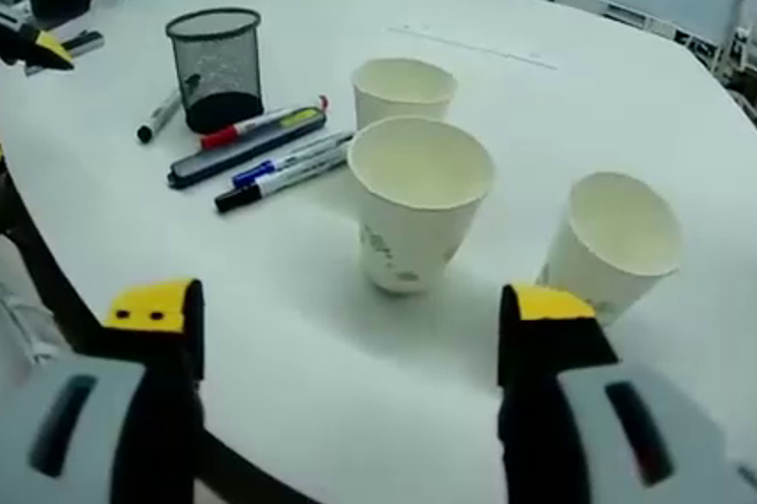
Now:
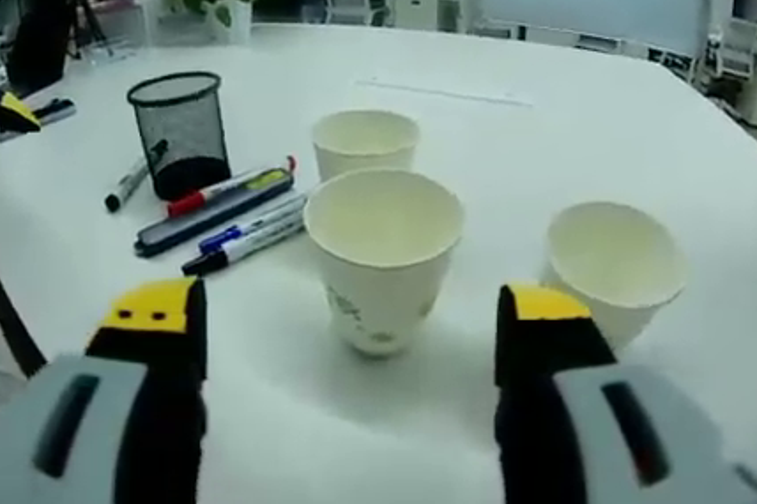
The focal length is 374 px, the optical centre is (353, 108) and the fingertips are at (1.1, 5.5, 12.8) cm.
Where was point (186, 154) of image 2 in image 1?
[221, 89]
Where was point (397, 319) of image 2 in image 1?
[423, 260]
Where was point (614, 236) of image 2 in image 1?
[627, 208]
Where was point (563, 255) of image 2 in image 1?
[581, 218]
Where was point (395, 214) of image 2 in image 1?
[431, 161]
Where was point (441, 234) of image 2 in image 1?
[472, 184]
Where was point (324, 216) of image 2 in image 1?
[366, 157]
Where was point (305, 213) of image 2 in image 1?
[343, 152]
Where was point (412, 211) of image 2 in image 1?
[447, 160]
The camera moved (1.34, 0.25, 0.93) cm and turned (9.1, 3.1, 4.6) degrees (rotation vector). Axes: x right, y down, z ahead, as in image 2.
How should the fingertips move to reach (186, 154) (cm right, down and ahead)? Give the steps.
In image 1: (221, 89)
Lens distortion: too large to triangulate
Depth by eye ≈ 29.5 cm
Right of the camera ≈ -14.3 cm
Down from the camera ≈ 3.9 cm
Offset = (right, down, depth) - fingertips = (-14.3, 3.9, 29.5) - (1.1, 5.5, 12.8) = (-15.4, -1.6, 16.7) cm
Would closing now pinch that exact spot? no
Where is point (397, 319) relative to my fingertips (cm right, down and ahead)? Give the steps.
In image 1: (423, 260)
Lens distortion: too large to triangulate
Depth by eye ≈ 14.8 cm
Right of the camera ≈ 1.9 cm
Down from the camera ≈ 9.5 cm
Offset = (right, down, depth) - fingertips = (1.9, 9.5, 14.8) - (1.1, 5.5, 12.8) = (0.8, 4.0, 2.0) cm
Would closing now pinch that exact spot? no
